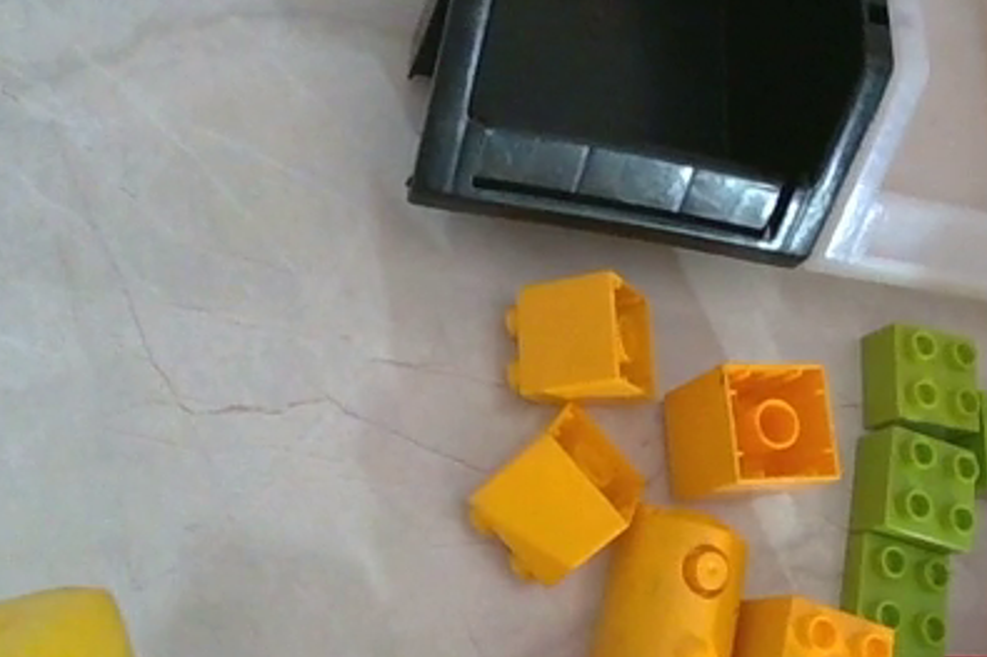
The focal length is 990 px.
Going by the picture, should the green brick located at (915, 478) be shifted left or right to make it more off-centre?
right
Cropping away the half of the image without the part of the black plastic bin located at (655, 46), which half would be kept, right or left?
right
